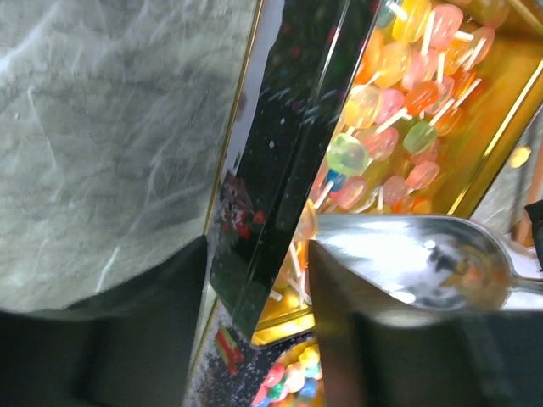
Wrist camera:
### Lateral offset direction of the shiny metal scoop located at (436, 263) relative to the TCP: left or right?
right

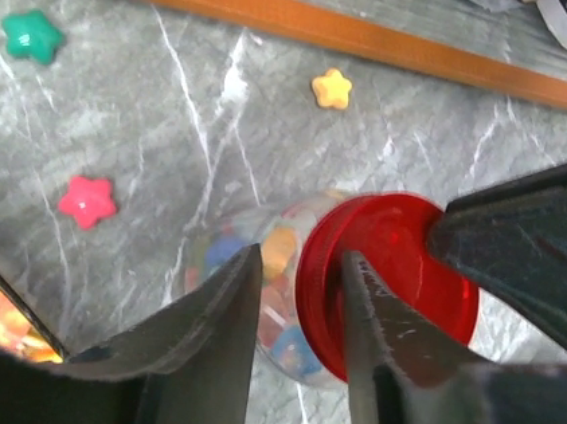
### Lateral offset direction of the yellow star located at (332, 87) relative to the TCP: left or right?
right

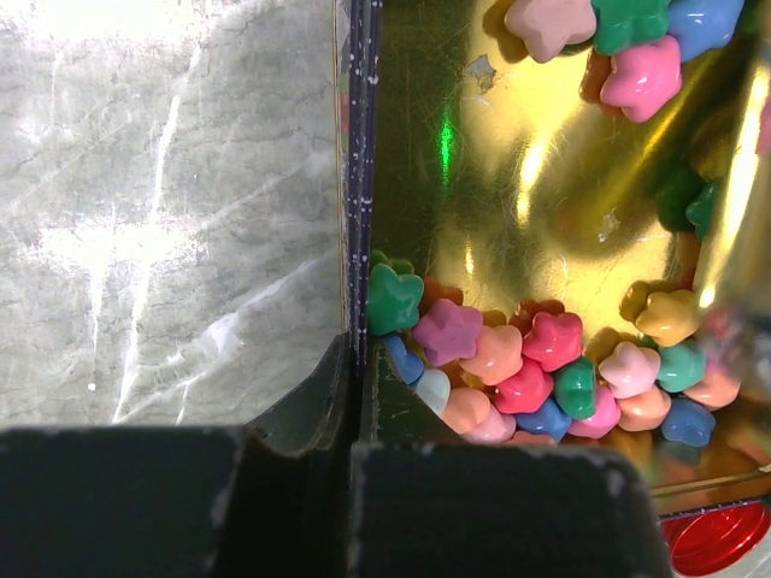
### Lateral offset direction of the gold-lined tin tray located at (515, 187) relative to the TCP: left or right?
right

